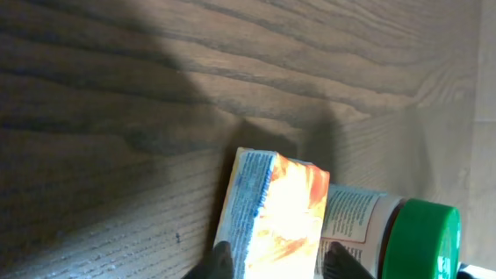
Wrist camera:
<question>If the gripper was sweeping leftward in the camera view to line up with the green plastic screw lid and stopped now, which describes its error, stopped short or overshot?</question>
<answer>overshot</answer>
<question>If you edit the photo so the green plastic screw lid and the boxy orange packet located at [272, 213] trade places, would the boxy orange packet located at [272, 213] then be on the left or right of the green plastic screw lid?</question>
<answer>right</answer>
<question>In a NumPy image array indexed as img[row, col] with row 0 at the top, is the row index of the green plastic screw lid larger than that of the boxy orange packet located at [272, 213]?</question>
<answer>yes</answer>
